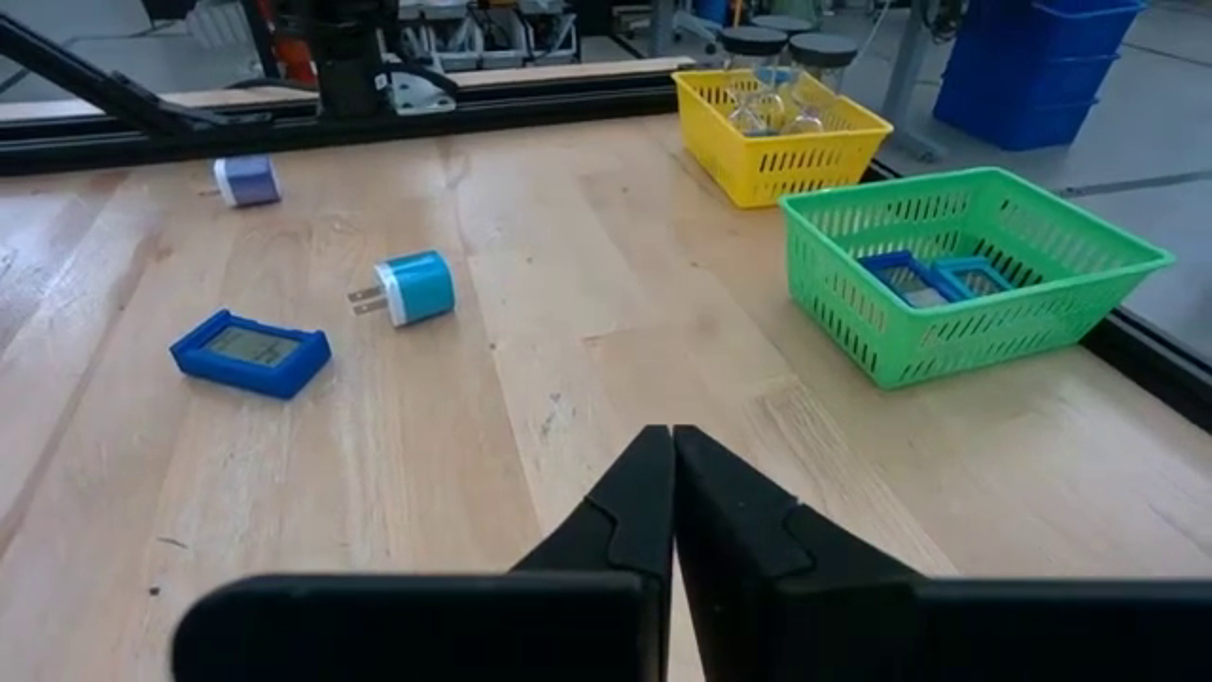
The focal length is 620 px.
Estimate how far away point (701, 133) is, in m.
0.46
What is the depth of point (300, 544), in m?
0.23
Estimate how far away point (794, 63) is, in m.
0.42
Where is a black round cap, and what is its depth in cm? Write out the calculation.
Location: (822, 50)
Endpoints: (790, 51), (856, 51)
Size in the image = 856 - 790 = 66 px
Physical size ≈ 4.2 cm
Distance from the camera = focal length * physical size / size in the image = 620 * 4.2 / 66 = 39.5 cm
